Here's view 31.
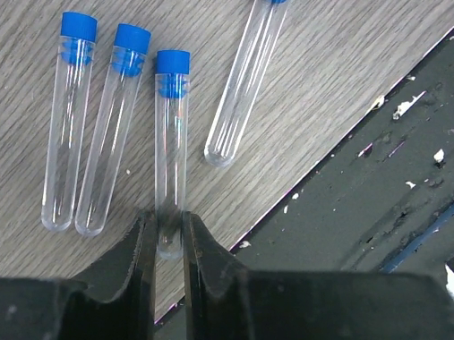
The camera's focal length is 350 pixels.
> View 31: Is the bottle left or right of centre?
Left
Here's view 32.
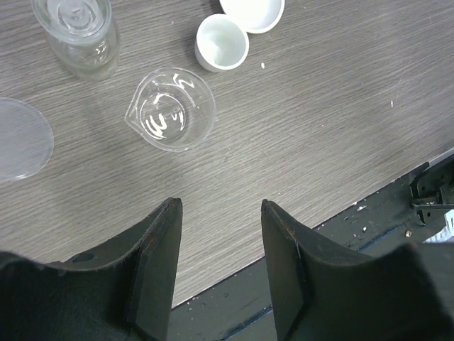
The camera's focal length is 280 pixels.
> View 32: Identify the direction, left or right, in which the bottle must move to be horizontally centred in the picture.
Right
